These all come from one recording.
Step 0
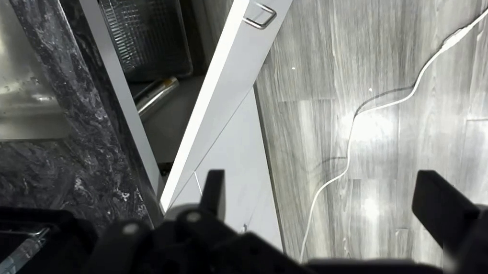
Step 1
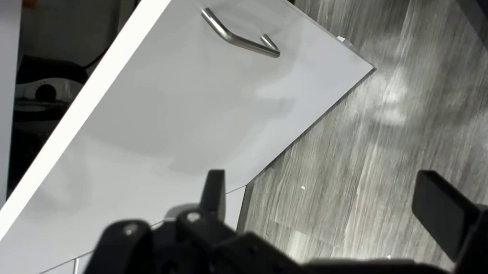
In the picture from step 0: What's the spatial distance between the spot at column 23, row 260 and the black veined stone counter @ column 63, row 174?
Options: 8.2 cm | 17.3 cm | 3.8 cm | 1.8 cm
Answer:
17.3 cm
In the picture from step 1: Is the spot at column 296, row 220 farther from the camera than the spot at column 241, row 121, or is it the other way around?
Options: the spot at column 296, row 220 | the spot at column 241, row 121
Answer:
the spot at column 296, row 220
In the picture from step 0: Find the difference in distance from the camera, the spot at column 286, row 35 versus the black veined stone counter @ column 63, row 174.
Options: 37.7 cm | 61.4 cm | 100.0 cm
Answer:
61.4 cm
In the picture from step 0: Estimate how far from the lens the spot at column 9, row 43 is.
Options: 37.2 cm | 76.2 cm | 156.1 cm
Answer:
76.2 cm
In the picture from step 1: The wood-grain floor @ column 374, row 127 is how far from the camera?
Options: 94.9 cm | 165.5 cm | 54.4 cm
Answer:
94.9 cm
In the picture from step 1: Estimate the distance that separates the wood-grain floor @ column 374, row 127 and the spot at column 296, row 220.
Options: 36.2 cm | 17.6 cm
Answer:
36.2 cm
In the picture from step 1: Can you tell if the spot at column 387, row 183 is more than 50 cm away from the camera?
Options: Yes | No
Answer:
Yes
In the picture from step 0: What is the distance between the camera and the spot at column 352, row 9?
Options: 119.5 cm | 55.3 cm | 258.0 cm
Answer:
119.5 cm
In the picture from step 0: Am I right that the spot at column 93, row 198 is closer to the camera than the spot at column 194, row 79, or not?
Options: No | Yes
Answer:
Yes
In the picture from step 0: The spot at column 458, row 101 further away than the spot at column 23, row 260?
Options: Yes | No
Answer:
Yes
